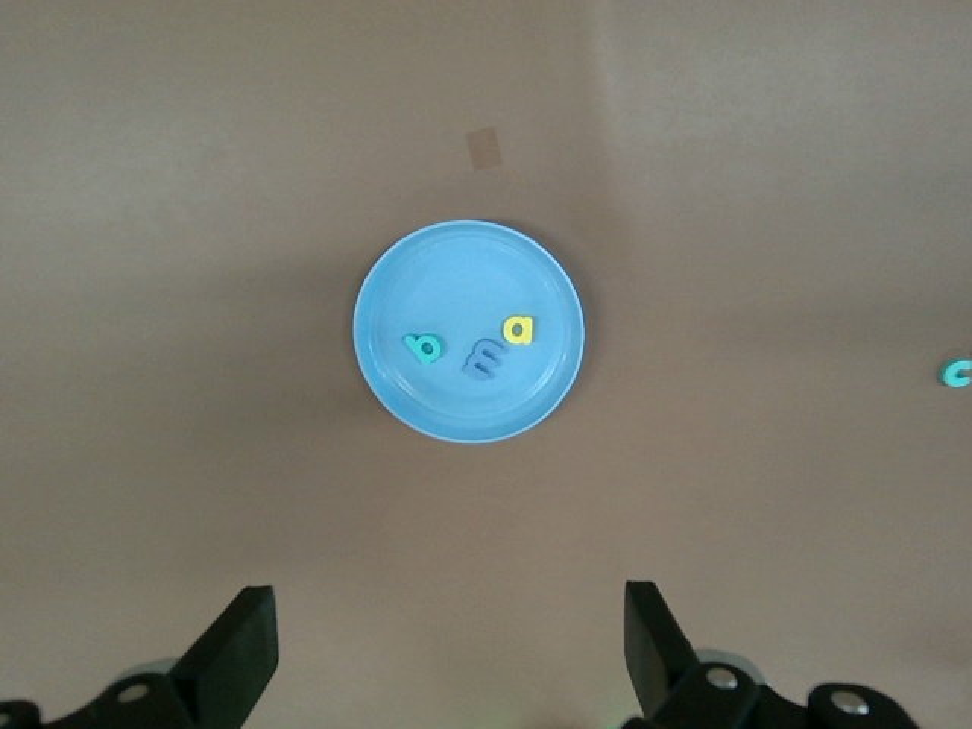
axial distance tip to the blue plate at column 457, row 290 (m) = 0.359
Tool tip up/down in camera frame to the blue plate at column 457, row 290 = up
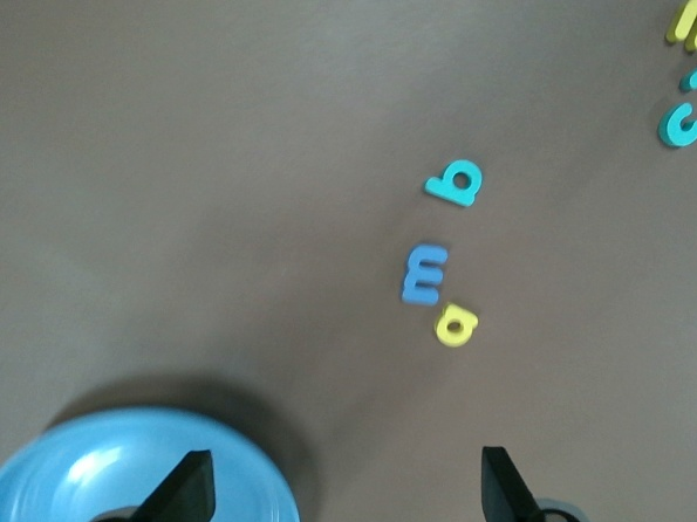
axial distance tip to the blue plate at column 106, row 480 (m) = 0.128
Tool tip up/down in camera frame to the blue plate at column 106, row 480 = down
